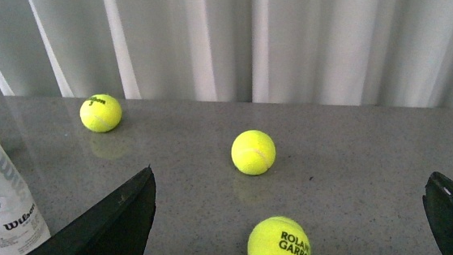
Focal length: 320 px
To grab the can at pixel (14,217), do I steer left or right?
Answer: Left!
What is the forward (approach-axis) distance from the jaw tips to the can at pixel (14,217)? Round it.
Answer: 14 centimetres along the approach axis.
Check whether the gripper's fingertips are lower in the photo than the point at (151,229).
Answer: No.
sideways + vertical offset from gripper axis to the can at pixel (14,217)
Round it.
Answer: The gripper should go 25 centimetres left and 18 centimetres down.
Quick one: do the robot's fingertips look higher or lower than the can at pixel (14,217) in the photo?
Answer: The robot's fingertips are higher in the photo.
